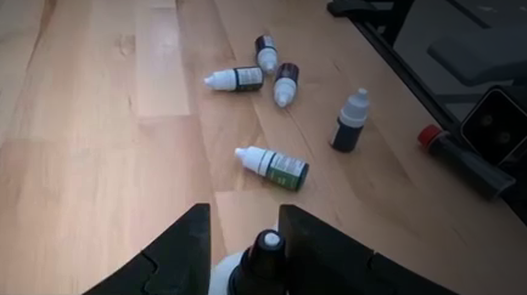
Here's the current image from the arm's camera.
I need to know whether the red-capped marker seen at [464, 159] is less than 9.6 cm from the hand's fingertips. nope
